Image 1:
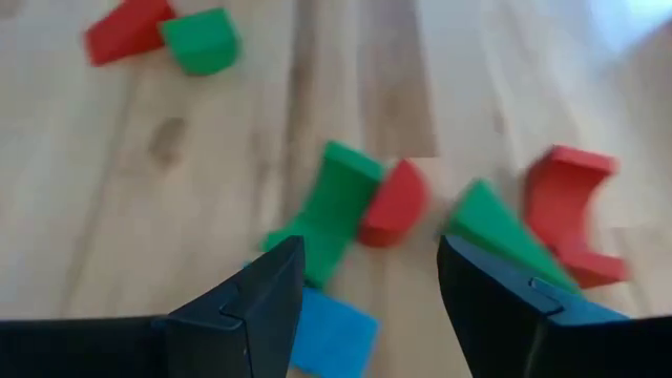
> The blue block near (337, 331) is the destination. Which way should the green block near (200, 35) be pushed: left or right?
Right.
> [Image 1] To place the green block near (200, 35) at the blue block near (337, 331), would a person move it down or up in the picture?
Down.
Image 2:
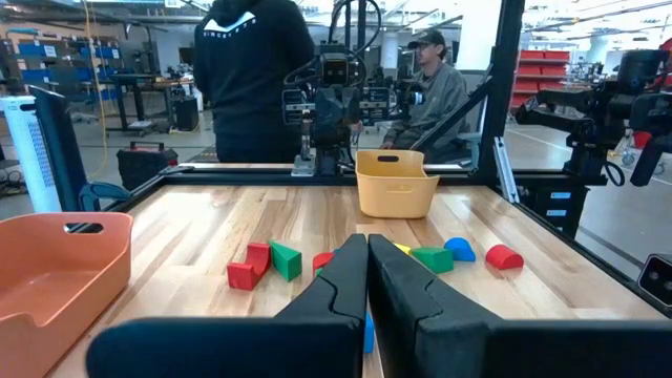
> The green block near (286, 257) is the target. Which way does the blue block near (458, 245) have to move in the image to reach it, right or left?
Left.
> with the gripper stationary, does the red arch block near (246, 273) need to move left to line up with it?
No.
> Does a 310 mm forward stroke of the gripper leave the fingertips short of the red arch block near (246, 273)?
No.
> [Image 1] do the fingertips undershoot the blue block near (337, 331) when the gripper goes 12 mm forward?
Yes.
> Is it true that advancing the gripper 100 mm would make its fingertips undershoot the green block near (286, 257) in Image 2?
Yes.
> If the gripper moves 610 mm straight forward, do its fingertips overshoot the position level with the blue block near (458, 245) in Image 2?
Yes.
